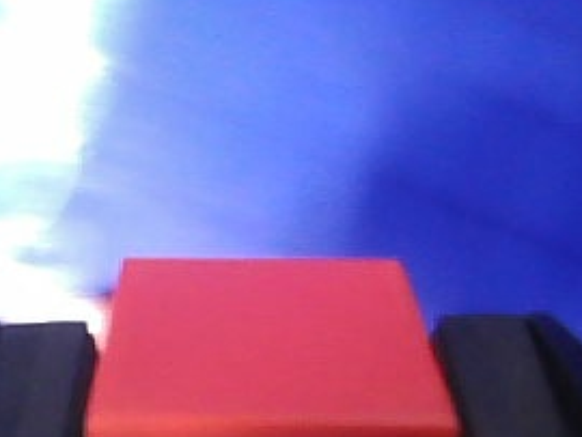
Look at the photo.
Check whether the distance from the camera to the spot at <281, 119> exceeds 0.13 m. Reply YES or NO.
YES
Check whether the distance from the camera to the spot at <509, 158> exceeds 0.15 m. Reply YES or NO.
YES
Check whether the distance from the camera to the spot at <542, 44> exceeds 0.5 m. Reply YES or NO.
NO
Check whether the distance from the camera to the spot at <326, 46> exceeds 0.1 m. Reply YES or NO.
YES
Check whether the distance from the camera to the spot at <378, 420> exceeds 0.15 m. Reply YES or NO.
NO
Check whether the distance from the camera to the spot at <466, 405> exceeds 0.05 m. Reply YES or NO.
YES
